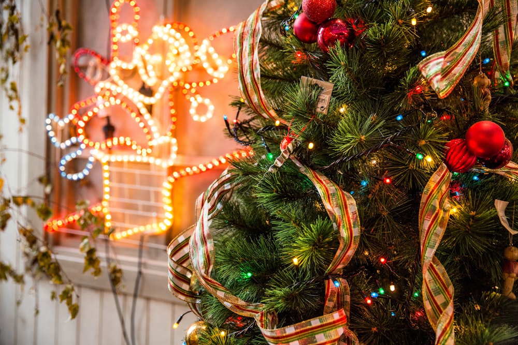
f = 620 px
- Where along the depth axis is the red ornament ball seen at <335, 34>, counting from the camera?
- 100.0 cm.
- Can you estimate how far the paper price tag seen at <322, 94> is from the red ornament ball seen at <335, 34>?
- 10.2 cm.
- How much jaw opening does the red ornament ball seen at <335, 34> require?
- 6.0 cm.
